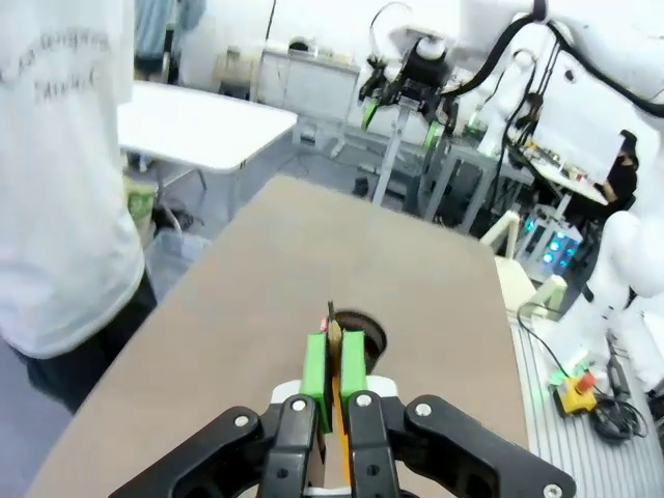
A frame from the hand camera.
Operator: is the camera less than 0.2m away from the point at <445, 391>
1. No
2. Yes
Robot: 1
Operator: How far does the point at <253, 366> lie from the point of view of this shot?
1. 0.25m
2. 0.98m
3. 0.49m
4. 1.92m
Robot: 3
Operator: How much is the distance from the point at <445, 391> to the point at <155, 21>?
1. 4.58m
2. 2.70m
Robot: 2
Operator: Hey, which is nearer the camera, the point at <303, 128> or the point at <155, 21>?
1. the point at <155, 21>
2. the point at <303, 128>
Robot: 1
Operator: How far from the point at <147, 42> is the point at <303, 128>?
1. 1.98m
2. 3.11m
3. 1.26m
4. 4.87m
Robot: 1
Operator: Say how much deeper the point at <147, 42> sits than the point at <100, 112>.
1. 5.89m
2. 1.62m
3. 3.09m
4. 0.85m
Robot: 2
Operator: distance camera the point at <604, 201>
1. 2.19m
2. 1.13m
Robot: 1
